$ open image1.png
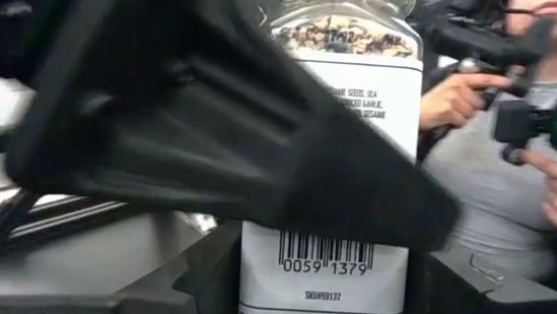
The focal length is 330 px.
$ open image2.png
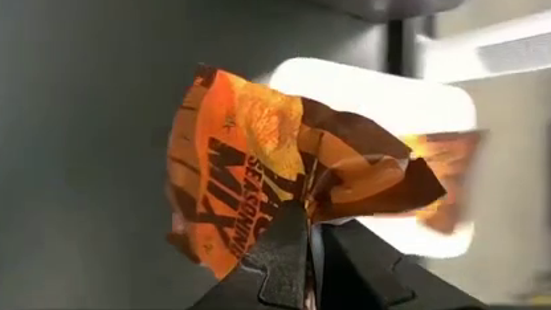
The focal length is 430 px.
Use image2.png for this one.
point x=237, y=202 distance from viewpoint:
13.7 centimeters
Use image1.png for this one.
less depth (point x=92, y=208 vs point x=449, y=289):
point x=449, y=289
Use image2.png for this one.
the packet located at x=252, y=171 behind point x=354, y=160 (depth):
3.0 centimeters
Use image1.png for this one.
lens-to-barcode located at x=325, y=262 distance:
8.0 centimeters
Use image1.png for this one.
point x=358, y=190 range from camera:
6.5 centimeters
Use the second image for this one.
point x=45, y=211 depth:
26.7 centimeters
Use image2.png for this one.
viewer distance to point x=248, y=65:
34.5 centimeters
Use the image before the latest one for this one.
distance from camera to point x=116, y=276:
37.7 centimeters
